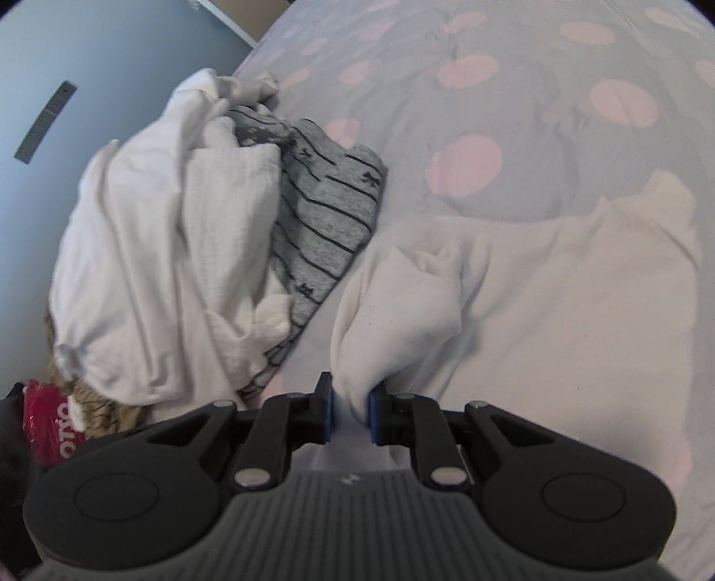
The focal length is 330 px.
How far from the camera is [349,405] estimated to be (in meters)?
0.116

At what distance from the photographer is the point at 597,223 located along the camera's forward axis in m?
0.177

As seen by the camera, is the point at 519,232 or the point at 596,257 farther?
the point at 519,232

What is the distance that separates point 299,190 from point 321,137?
100 millimetres

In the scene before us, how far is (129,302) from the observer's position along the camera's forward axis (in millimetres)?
254

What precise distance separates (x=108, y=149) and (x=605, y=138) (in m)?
0.577

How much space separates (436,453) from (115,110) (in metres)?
1.868

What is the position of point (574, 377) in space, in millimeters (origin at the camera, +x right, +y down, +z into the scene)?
(133, 48, 165)

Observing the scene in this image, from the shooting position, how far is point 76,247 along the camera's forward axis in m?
0.269

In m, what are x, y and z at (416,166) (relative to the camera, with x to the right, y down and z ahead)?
(0.060, -0.125, 0.294)

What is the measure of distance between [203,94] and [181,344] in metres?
0.357

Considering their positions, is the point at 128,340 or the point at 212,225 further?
the point at 212,225

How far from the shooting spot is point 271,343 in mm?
284

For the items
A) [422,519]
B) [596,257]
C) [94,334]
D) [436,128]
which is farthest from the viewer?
[436,128]

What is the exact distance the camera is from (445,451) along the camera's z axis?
0.066 metres

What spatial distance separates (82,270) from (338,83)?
1.449ft

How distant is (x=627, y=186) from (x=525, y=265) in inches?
4.60

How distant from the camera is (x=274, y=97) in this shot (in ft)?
1.824

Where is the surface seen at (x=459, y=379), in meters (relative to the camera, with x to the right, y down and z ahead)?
(0.067, 0.051, 0.199)

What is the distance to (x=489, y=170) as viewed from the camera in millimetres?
251

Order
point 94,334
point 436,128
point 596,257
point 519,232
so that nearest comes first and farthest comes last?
point 596,257 → point 519,232 → point 94,334 → point 436,128

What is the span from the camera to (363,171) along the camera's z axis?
0.955ft
